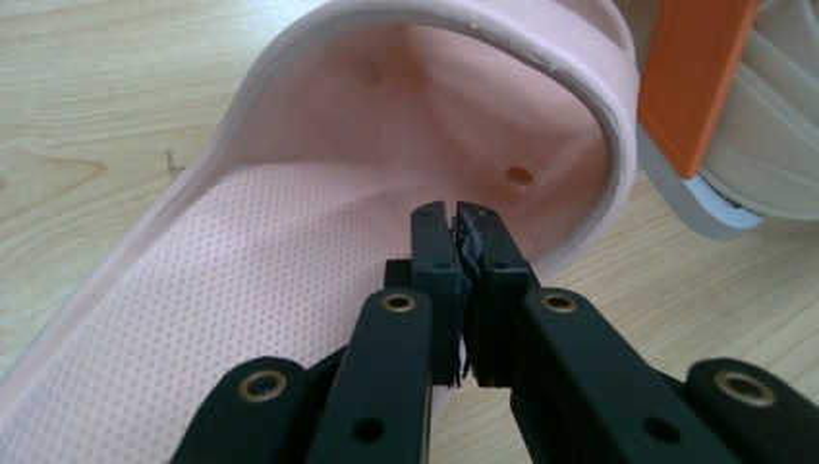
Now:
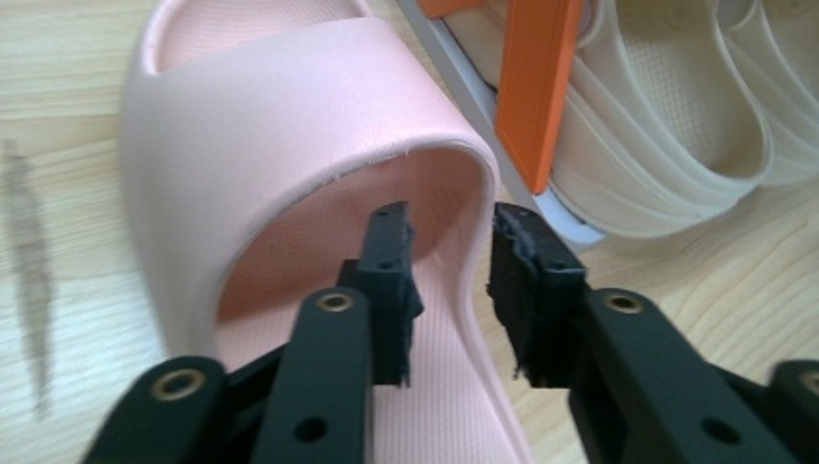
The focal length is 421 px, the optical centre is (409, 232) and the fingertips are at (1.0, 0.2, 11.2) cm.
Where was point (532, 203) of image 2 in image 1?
[681, 188]
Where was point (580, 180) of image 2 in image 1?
[743, 161]
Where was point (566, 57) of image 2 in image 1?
[749, 20]
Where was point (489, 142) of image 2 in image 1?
[632, 121]
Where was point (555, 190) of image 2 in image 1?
[705, 174]
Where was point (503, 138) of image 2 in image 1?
[646, 120]
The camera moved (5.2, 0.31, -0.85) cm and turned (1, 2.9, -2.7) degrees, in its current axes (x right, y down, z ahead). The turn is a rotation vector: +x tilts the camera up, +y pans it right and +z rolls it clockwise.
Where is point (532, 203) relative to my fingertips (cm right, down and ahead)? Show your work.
In image 1: (681, 188)
Lens distortion: small
With the camera's turn undone = (681, 188) rotated by (-1, -2.9, 2.7) degrees = (653, 209)
Disparity in x = 653 - 532 = 121 px
Pixels from centre = 653 - 409 = 244 px
Depth = (focal length * move right - pixels from centre * move ahead) / disparity = (421 * 5.2 - 244 * (-0.85)) / 121 = (2189.2 - (-207.4)) / 121 = 2396.6 / 121 = 19.8 cm
Right of the camera = (x - centre x) * depth / focal length = (532 - 409) * 19.8 / 421 = 5.8 cm
Down from the camera = (y - centre y) * depth / focal length = (203 - 232) * 19.8 / 421 = -1.4 cm
Offset = (right, down, depth) - fingertips = (5.8, -1.4, 19.8) - (1.0, 0.2, 11.2) = (4.8, -1.6, 8.6) cm
Would the fingertips close on that exact spot? no
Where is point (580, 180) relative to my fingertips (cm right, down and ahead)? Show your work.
In image 1: (743, 161)
Lens distortion: small
With the camera's turn undone = (743, 161) rotated by (-1, -2.9, 2.7) degrees = (711, 186)
Disparity in x = 711 - 580 = 131 px
Pixels from centre = 711 - 409 = 302 px
Depth = (focal length * move right - pixels from centre * move ahead) / disparity = (421 * 5.2 - 302 * (-0.85)) / 131 = (2189.2 - (-256.7)) / 131 = 2445.9 / 131 = 18.7 cm
Right of the camera = (x - centre x) * depth / focal length = (580 - 409) * 18.7 / 421 = 7.6 cm
Down from the camera = (y - centre y) * depth / focal length = (180 - 232) * 18.7 / 421 = -2.3 cm
Offset = (right, down, depth) - fingertips = (7.6, -2.3, 18.7) - (1.0, 0.2, 11.2) = (6.6, -2.5, 7.5) cm
Would the fingertips close on that exact spot? no
